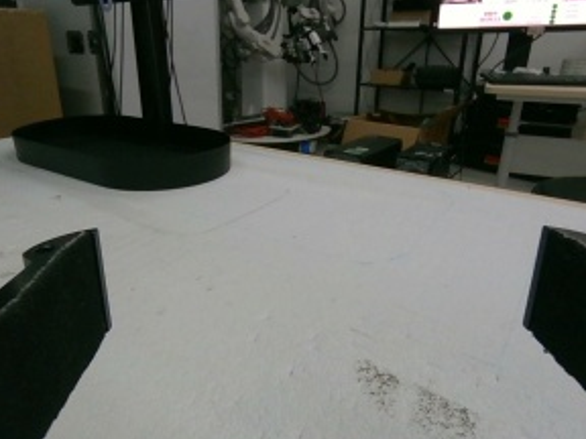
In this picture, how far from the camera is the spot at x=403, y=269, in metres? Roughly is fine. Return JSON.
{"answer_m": 0.28}
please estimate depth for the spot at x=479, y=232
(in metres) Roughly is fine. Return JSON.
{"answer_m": 0.33}
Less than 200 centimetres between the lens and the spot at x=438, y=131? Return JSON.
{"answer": false}
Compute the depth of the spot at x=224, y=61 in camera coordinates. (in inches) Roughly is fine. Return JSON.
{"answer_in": 113}
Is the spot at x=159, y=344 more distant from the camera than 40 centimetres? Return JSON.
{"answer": false}
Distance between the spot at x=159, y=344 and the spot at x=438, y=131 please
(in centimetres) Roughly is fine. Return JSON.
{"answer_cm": 269}
